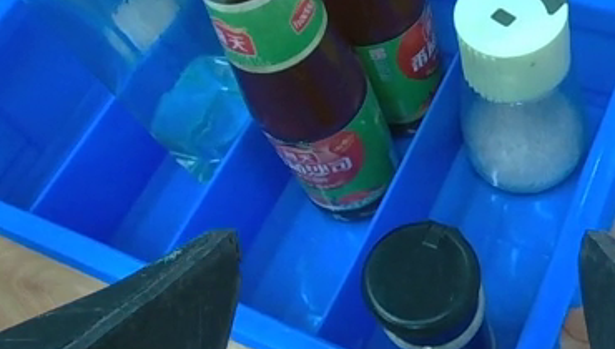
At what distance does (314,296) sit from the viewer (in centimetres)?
36.5

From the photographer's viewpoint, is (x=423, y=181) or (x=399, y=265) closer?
(x=399, y=265)

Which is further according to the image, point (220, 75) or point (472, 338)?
point (220, 75)

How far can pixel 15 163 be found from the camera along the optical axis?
0.454 metres

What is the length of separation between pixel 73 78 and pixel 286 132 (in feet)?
0.711

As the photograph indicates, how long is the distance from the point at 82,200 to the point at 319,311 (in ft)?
0.451

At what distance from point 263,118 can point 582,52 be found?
0.492ft

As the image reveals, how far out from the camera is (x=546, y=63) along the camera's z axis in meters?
0.272

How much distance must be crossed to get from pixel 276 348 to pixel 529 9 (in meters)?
0.163

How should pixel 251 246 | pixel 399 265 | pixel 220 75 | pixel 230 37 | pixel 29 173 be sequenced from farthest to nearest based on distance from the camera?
pixel 29 173 → pixel 251 246 → pixel 220 75 → pixel 230 37 → pixel 399 265

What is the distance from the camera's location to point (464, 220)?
1.179 feet

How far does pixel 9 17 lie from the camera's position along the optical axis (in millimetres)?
425

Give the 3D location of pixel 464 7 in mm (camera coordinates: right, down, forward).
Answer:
(64, -68, 284)

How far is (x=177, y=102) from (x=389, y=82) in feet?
0.324

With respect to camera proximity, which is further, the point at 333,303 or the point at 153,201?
the point at 153,201

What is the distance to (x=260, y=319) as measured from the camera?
11.02 inches

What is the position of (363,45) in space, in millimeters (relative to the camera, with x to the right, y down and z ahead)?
(26, -58, 322)

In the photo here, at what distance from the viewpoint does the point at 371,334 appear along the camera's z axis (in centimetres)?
33.8

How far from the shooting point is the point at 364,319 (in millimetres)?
326

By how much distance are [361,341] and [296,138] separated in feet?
0.328

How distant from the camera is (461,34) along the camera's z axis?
27.8cm

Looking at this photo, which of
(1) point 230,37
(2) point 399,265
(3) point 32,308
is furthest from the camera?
(3) point 32,308

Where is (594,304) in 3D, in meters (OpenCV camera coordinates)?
(0.054, 0.025, 0.129)
